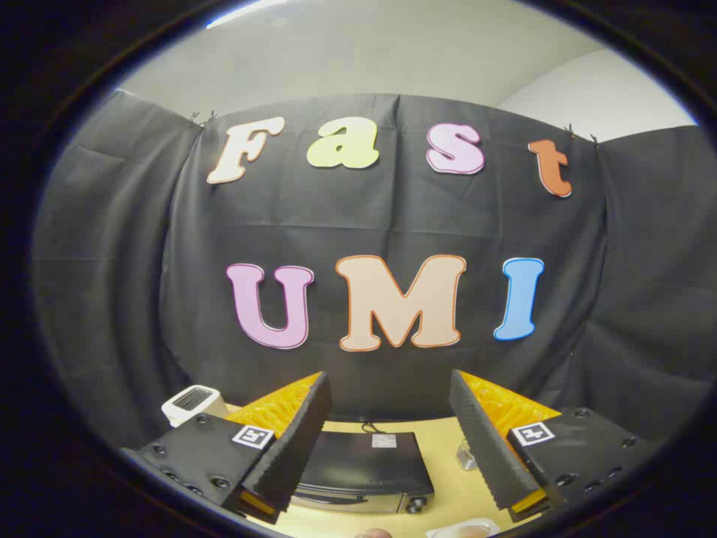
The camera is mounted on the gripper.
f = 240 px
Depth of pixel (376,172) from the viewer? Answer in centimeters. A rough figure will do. 70 centimeters
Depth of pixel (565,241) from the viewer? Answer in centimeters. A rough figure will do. 66 centimeters
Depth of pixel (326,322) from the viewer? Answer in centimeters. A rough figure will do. 69 centimeters
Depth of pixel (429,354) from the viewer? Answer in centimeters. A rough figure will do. 68 centimeters
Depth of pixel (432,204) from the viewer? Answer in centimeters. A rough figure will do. 68 centimeters
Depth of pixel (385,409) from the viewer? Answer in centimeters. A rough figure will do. 69 centimeters
